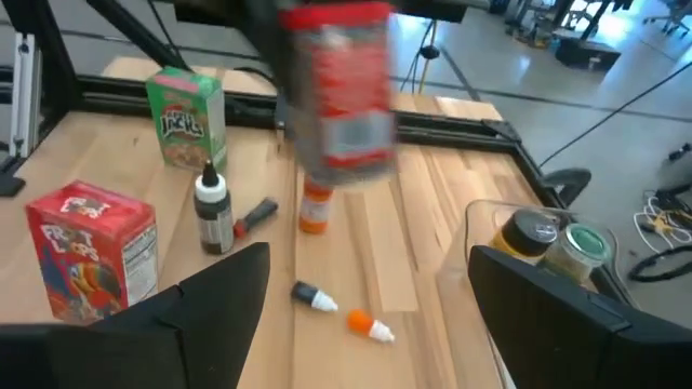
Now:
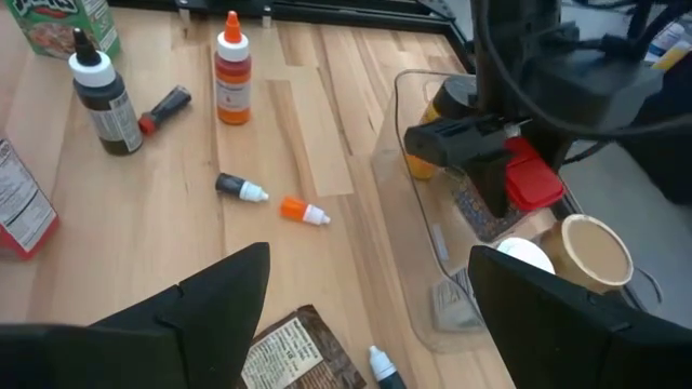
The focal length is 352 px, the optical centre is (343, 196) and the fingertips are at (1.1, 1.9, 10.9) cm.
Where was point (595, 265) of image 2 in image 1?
out of view
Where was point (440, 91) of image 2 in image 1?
[510, 221]
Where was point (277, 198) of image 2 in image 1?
[345, 310]
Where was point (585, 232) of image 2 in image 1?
out of view
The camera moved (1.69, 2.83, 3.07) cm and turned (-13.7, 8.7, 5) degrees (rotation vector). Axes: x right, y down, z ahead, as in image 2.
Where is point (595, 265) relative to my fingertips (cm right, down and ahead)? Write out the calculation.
Match in image 1: out of view, so can't triangulate
Estimated depth: about 25.5 cm
Right of the camera: about 18.5 cm
Down from the camera: about 5.1 cm
From the fingertips = (right, down, depth) - fingertips = (18.5, 5.1, 25.5) - (1.1, 1.9, 10.9) = (17.4, 3.2, 14.6) cm
If I closed now, would that point be between the fingertips? no
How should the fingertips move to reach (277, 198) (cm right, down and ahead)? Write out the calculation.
Match in image 1: (345, 310)
Lens distortion: small
Without the rotation = (345, 310) rotated by (13.7, -8.7, -5) degrees = (298, 224)
Shift in y = 224 - 198 = 26 px
Pixels from centre = 224 - 196 = 28 px
Depth = (focal length * move down - pixels from centre * move ahead) / shift = (352 * 2.83 - 28 * 3.07) / 26 = (996.16 - 85.96) / 26 = 910.2 / 26 = 35.0 cm
Right of the camera = (x - centre x) * depth / focal length = (277 - 343) * 35.0 / 352 = -6.6 cm
Down from the camera = (y - centre y) * depth / focal length = (198 - 196) * 35.0 / 352 = 0.2 cm
From the fingertips = (right, down, depth) - fingertips = (-6.6, 0.2, 35.0) - (1.1, 1.9, 10.9) = (-7.7, -1.7, 24.1) cm
If I closed now, would that point be between the fingertips? no
